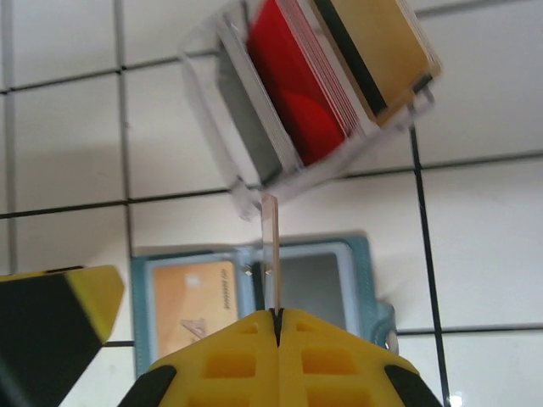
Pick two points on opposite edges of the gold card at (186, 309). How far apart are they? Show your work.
True size ≈ 5.3 cm
Opposite edges: (156, 311), (236, 306)
Size in the image = √((236 − 156)² + (311 − 306)²) = 80 px
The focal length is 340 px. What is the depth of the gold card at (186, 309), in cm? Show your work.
Depth = focal length × true size ÷ size in the image = 340 × 5.3 ÷ 80 = 22.5 cm
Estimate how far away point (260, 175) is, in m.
0.226
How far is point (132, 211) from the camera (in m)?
0.241
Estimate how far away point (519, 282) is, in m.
0.195
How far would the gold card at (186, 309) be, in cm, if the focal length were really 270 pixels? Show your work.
Depth = focal length × true size ÷ size in the image = 270 × 5.3 ÷ 80 = 17.9 cm
